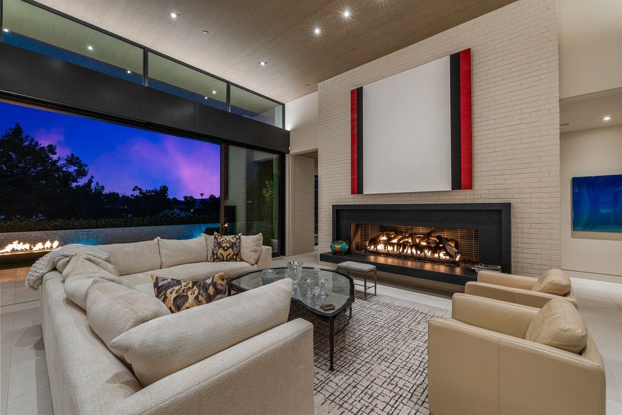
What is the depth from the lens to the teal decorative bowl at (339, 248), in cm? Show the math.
Edges: (330, 247), (349, 247)
True size parallel to the image plane: about 33.4 cm
Apparent size = 349 - 330 = 19 px
Focal length: about 250 px
Distance from the camera = focal length * true size / apparent size = 250 * 33.4 / 19 = 439.5 cm
